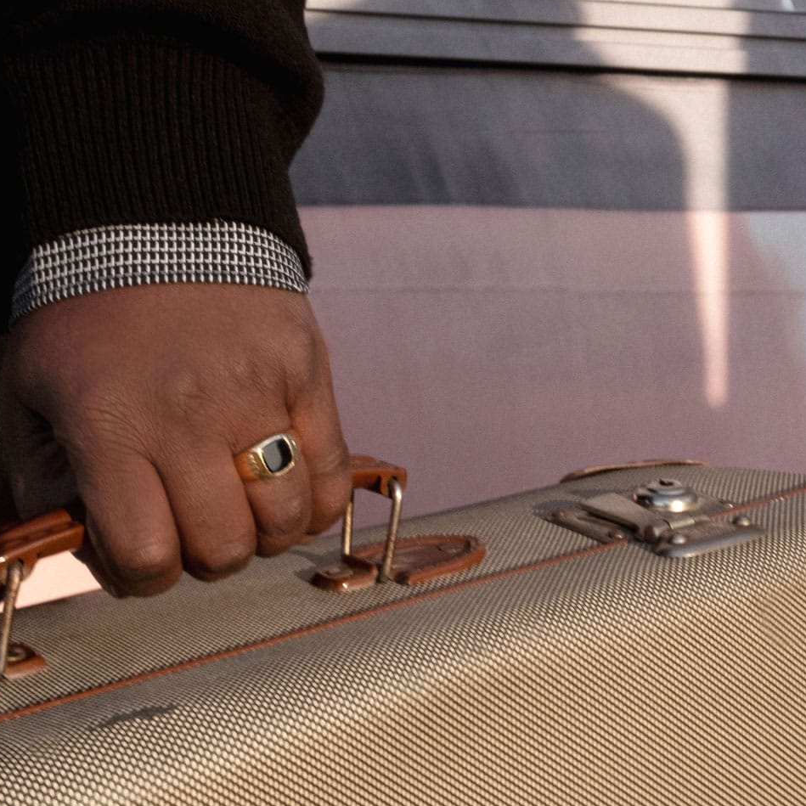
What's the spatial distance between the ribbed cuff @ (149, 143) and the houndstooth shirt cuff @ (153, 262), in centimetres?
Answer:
3.4 centimetres
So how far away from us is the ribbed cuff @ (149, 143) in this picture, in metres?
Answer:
0.576 metres
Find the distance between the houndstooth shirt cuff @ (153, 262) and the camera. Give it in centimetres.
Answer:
57.0 centimetres
